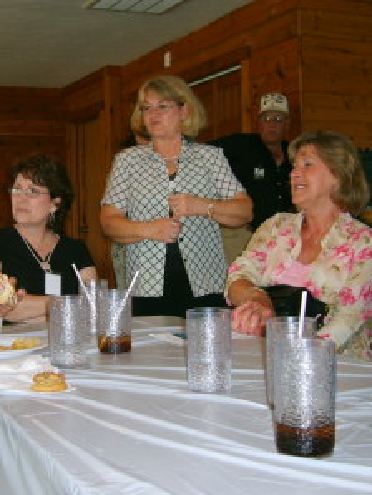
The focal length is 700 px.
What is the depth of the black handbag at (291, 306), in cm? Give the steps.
Edge pixels: (265, 291), (327, 309)
Physical size ~ 19.4 cm
Apparent size = sqrt((327 - 265)**2 + (309 - 291)**2) = 65 px
Distance from the camera = focal length * physical size / apparent size = 700 * 19.4 / 65 = 208.9 cm
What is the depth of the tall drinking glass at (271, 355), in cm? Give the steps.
Edge pixels: (314, 318), (266, 402)
Physical size ~ 18.1 cm
Apparent size = sqrt((314 - 266)**2 + (402 - 318)**2) = 97 px
Distance from the camera = focal length * physical size / apparent size = 700 * 18.1 / 97 = 130.6 cm
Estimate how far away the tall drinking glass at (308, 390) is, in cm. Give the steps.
Edge pixels: (305, 336), (302, 457)
Physical size ~ 17.1 cm
Apparent size = sqrt((305 - 302)**2 + (457 - 336)**2) = 121 px
Distance from the camera = focal length * physical size / apparent size = 700 * 17.1 / 121 = 98.9 cm
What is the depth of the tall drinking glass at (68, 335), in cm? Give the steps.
Edge pixels: (69, 295), (69, 367)
Physical size ~ 16.7 cm
Apparent size = 367 - 295 = 72 px
Distance from the camera = focal length * physical size / apparent size = 700 * 16.7 / 72 = 162.4 cm
